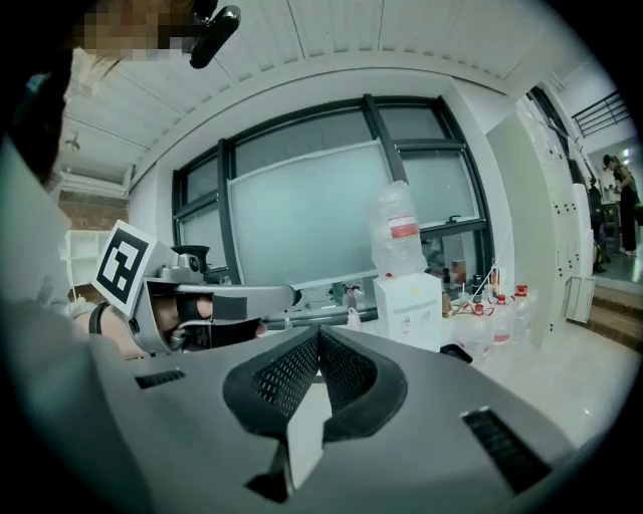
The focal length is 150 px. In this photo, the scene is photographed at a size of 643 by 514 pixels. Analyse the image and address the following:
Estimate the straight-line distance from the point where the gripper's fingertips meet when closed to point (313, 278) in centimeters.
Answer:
126.7

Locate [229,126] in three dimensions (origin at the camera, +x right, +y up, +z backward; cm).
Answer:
(-99.3, 137.4, -120.6)

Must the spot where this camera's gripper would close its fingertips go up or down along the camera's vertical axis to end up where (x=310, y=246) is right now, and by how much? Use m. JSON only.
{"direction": "up", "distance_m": 0.117}

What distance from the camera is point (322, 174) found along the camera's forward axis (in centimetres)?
129.8

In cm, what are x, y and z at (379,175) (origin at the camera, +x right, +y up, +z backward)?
(52.3, 70.9, -123.3)

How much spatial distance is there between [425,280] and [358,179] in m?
1.025

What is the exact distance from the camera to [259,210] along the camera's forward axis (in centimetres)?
139.4

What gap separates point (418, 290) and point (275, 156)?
1703mm

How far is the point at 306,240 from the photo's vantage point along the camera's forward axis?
53.11 inches

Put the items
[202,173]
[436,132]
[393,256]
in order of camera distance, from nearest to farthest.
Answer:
1. [393,256]
2. [436,132]
3. [202,173]

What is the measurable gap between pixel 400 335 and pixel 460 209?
130.8 cm

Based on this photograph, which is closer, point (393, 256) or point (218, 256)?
point (393, 256)

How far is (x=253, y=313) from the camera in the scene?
4.75 inches

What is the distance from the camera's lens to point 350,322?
1.073m

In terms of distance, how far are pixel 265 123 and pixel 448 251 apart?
2436mm

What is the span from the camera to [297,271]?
137.7 centimetres

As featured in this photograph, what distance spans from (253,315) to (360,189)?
1365mm

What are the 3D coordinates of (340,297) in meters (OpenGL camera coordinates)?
(0.184, -0.432, -1.445)

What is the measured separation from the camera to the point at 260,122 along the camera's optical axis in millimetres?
1279

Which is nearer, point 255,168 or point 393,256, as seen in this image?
point 393,256

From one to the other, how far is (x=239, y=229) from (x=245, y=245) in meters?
0.182

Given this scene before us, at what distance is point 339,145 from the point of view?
51.64 inches

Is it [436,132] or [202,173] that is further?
[202,173]

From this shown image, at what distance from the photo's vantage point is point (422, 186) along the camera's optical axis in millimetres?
1155

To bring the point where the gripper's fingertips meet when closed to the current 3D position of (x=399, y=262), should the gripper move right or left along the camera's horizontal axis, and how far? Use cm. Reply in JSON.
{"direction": "right", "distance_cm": 38.6}

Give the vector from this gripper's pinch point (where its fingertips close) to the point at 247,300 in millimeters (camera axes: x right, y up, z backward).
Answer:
(-55, 13, -11)

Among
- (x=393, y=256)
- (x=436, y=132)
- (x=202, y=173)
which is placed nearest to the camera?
(x=393, y=256)
